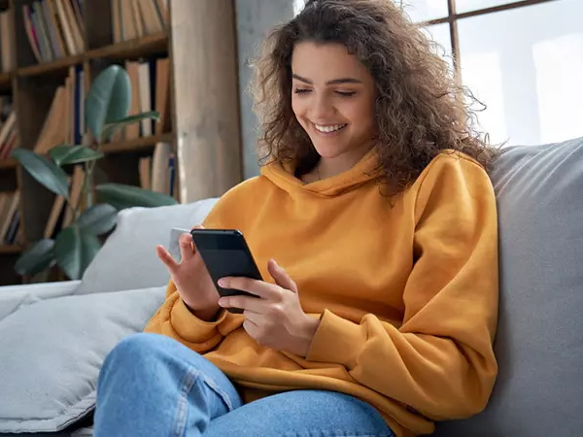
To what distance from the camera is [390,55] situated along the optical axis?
1219mm

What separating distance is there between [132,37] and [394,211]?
209 cm

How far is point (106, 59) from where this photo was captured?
3139 millimetres

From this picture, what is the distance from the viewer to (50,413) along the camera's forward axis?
1.25 metres

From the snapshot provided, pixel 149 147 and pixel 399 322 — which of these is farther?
pixel 149 147

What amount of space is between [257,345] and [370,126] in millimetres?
400

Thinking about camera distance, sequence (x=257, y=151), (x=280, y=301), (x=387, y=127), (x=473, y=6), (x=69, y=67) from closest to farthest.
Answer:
(x=280, y=301), (x=387, y=127), (x=257, y=151), (x=473, y=6), (x=69, y=67)

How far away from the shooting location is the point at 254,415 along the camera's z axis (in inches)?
35.8

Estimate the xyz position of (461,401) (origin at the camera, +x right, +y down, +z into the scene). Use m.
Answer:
(0.22, 0.24, 1.01)

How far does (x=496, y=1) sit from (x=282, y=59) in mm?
1476

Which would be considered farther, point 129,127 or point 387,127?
point 129,127

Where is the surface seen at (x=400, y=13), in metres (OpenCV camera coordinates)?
(0.18, -0.34, 1.29)

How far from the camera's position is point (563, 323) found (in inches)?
40.0

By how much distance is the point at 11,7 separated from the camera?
334 centimetres

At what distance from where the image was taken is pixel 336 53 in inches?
47.5

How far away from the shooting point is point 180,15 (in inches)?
111

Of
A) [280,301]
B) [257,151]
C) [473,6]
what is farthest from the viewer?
[473,6]

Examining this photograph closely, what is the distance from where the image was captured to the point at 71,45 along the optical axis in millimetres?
3186

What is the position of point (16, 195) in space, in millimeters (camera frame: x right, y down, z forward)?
(-1238, -103, 3429)

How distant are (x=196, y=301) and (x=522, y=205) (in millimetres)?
513

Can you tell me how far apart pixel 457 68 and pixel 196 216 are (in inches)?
25.5

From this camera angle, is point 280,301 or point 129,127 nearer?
point 280,301

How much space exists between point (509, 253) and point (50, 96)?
2.86 m
